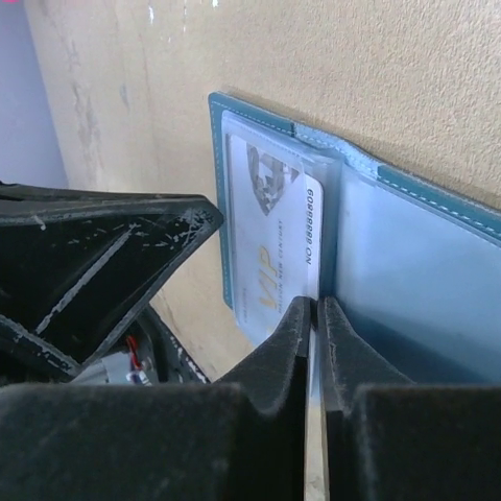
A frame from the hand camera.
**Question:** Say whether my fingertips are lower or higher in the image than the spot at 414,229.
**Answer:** lower

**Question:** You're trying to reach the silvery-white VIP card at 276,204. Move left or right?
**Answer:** left

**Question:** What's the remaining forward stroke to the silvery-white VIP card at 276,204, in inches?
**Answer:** 1.1 inches

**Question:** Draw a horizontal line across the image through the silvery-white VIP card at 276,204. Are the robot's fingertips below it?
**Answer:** yes

